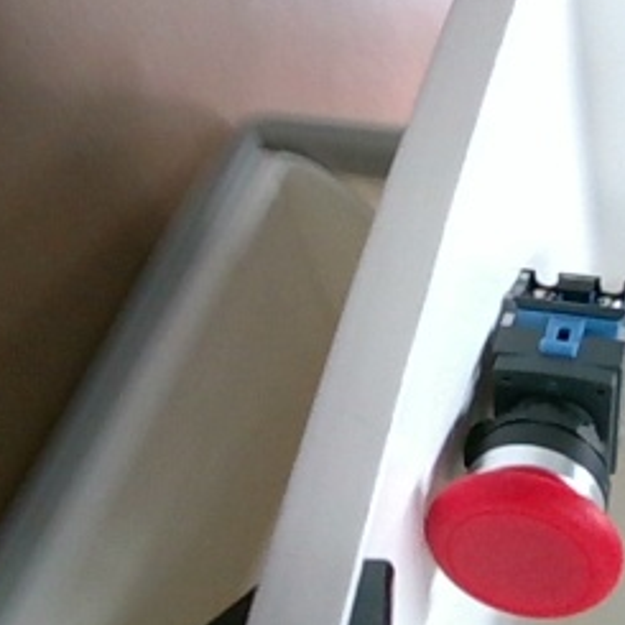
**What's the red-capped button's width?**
Around 37 millimetres, I'd say.

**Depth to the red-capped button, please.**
It's 184 millimetres away.

